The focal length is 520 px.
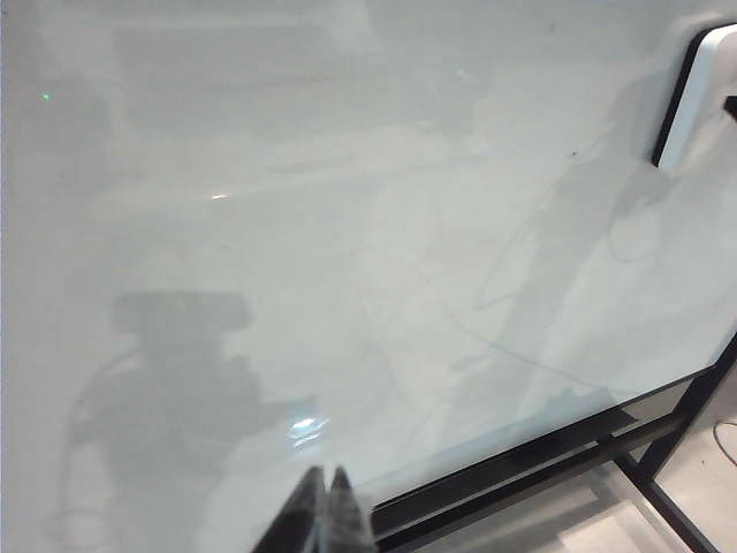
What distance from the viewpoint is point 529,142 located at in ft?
1.39

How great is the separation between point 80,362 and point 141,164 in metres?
0.15

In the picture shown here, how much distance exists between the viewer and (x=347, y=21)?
0.31 metres

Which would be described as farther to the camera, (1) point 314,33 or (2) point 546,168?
(2) point 546,168

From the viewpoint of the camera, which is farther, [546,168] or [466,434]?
[466,434]

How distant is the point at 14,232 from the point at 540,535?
1241 mm

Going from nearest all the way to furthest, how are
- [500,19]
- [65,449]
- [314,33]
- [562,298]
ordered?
[314,33]
[500,19]
[65,449]
[562,298]

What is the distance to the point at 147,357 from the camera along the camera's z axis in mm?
382

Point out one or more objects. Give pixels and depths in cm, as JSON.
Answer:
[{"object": "stand leg", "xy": [663, 507], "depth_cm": 119.6}, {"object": "eraser", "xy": [705, 92], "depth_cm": 46.1}]

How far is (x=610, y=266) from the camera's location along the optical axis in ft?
1.95

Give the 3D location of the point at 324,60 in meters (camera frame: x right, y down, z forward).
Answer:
(-0.032, -0.130, 0.313)

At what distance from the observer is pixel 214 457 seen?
477 mm

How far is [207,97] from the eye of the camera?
297 mm

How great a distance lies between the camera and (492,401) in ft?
2.15

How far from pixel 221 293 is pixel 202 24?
178mm

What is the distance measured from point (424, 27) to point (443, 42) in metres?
0.02

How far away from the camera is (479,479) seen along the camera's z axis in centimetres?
75.0

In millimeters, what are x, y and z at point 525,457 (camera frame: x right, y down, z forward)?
(221, 270, 788)
